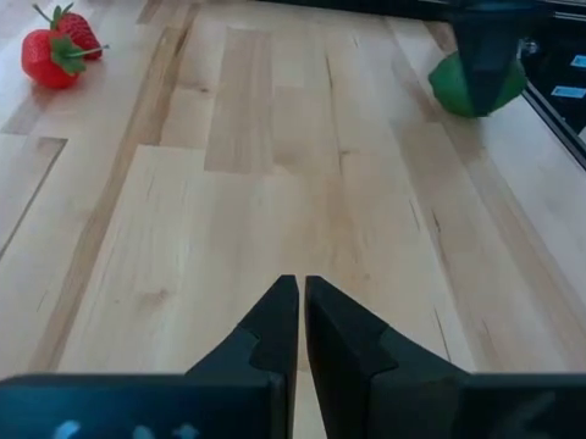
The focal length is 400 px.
**Question:** Which is the far one, point x=331, y=105 or point x=501, y=294?
(A) point x=331, y=105
(B) point x=501, y=294
**Answer:** A

**Question:** Find out if point x=454, y=61 is farther than 10 cm from the camera
(A) No
(B) Yes
**Answer:** B

**Question:** So how far is point x=501, y=294 from point x=385, y=246?
(A) 3.1 cm
(B) 6.2 cm
**Answer:** B

**Question:** Say which is nearer to the lens: point x=215, y=67 or point x=33, y=267.
(A) point x=33, y=267
(B) point x=215, y=67
**Answer:** A

**Question:** Distance, point x=33, y=267 to point x=454, y=61?
(A) 10.4 cm
(B) 53.2 cm
(C) 30.9 cm
(D) 17.9 cm
**Answer:** C

